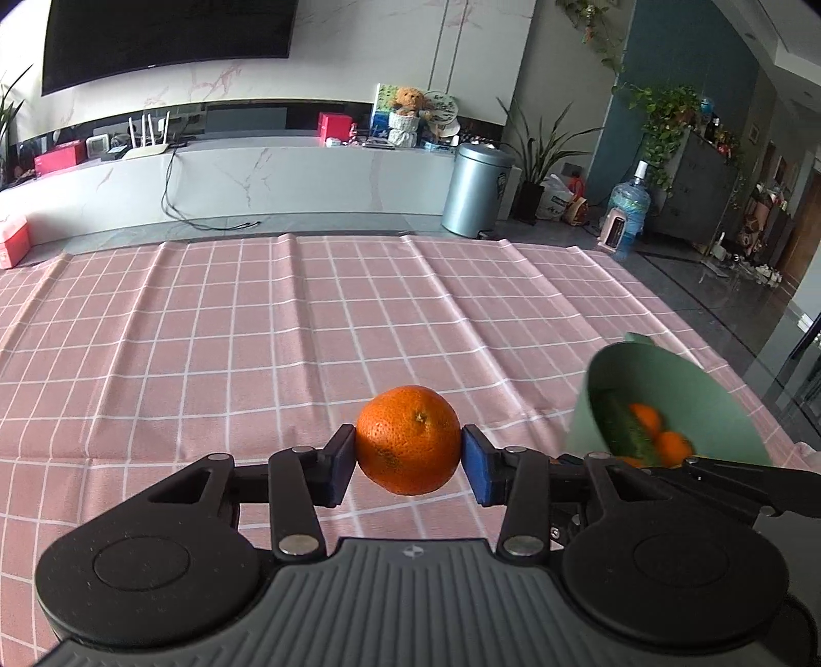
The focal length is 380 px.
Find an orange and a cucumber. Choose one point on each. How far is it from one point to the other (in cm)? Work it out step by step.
Orange: pixel (409, 438), depth ≈ 13.4 cm
Cucumber: pixel (625, 436), depth ≈ 24.8 cm
Difference across the image ≈ 16.4 cm
Depth difference = 24.8 − 13.4 = 11.4 cm
Straight-line distance = √(difference across the image² + depth difference²) = √(16.4² + 11.4²) = 20.0 cm
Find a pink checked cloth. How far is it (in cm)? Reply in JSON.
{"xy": [141, 362], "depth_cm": 27.5}
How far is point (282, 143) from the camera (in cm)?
139.4
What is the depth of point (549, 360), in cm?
38.2
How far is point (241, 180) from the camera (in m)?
1.37
